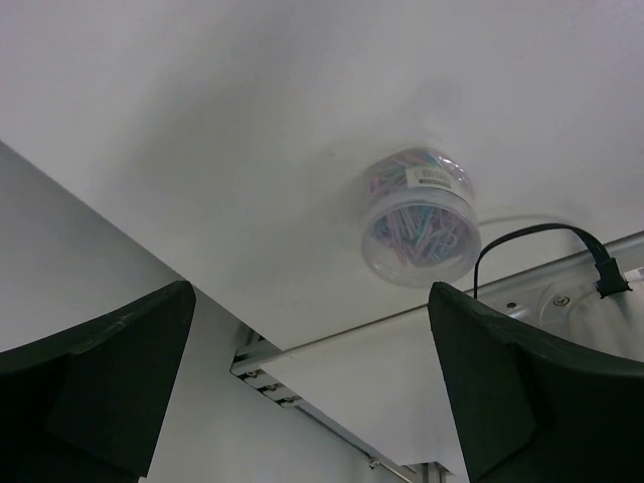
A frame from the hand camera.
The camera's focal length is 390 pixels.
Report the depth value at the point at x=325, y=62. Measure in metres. 0.190
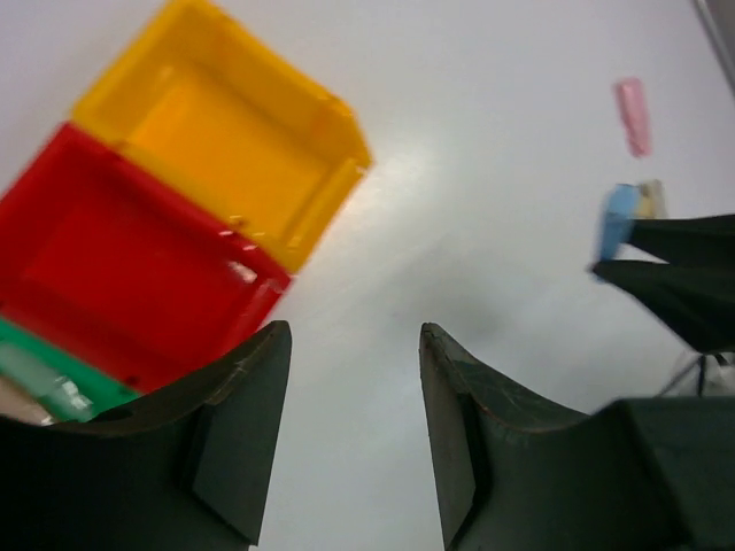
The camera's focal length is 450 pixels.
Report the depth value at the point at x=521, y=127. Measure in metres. 0.454
